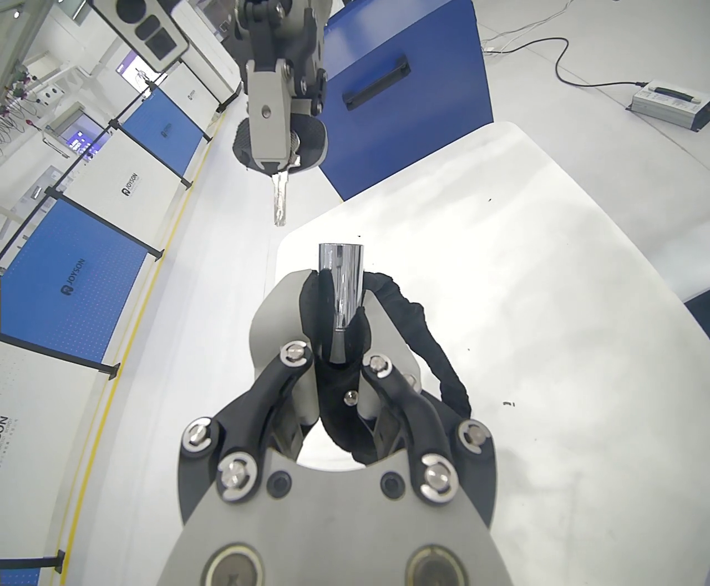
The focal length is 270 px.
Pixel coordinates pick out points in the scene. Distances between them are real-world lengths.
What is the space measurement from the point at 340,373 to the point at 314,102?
0.163 meters

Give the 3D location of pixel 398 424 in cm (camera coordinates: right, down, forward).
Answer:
(1.6, 3.6, 7.4)

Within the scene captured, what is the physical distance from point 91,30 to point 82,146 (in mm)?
1966

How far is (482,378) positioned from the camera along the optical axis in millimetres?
329

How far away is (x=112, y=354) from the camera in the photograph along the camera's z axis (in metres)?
2.468

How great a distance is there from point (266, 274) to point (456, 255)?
1.527 meters

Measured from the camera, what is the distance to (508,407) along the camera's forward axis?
30.0 centimetres

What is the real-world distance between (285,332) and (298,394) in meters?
0.023

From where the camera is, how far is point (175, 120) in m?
4.042

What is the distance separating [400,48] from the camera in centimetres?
47.3

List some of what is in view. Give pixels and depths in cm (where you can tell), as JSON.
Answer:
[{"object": "key", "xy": [280, 200]}, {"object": "lock", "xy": [338, 276], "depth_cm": 10.7}]

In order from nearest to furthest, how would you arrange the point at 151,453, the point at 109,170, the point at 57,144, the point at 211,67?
the point at 151,453 < the point at 109,170 < the point at 57,144 < the point at 211,67

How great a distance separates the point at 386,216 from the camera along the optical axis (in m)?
0.562

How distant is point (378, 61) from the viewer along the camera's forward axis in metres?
0.491

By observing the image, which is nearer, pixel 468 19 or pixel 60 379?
pixel 468 19

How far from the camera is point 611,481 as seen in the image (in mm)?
225

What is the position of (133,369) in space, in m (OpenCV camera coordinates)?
(-1.795, 0.622, 2.232)

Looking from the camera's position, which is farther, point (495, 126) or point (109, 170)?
point (109, 170)
